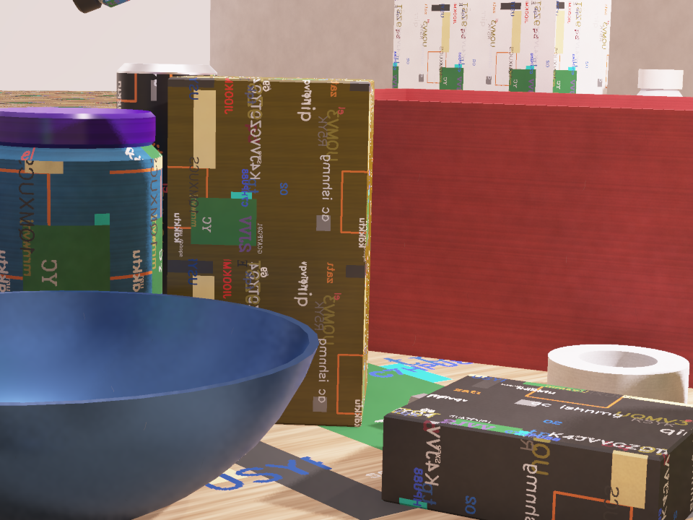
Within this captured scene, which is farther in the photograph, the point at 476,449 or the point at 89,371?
the point at 89,371

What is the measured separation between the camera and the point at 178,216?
0.503 metres

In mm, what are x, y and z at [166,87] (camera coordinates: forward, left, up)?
(692, 93, 88)

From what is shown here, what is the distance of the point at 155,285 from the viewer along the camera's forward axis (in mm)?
610

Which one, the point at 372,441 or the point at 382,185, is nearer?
the point at 372,441

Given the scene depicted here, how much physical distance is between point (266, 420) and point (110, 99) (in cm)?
418.9

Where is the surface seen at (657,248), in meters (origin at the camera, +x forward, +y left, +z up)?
(0.585, -0.135, 0.005)

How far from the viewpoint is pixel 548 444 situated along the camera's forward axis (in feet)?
1.298

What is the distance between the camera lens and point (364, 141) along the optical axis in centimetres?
49.5

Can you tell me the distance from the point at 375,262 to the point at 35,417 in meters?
0.318

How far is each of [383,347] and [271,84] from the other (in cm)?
19.0

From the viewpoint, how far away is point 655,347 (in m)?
0.590

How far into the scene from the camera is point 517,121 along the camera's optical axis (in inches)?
23.76

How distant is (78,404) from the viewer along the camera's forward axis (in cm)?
33.9

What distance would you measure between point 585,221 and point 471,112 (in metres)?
0.072

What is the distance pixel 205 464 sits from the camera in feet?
1.243

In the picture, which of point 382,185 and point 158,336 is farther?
point 382,185
